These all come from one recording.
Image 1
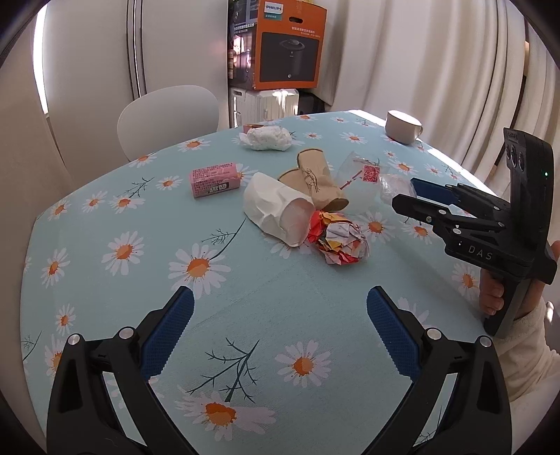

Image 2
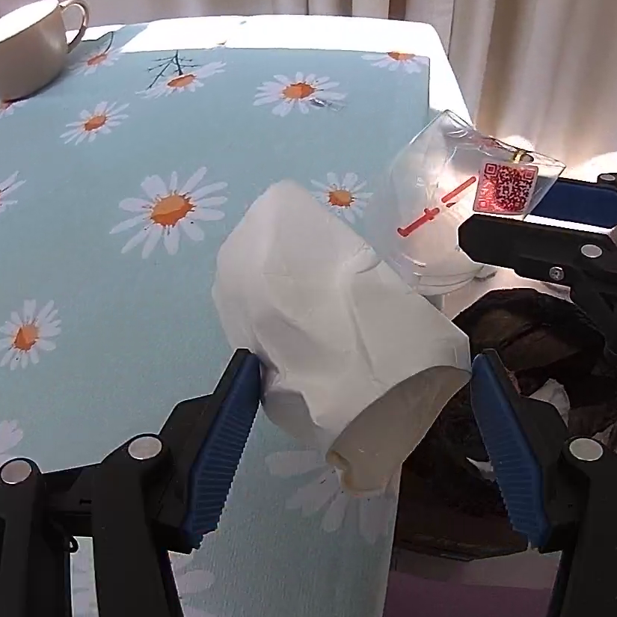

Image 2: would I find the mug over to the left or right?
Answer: left
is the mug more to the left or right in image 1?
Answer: right
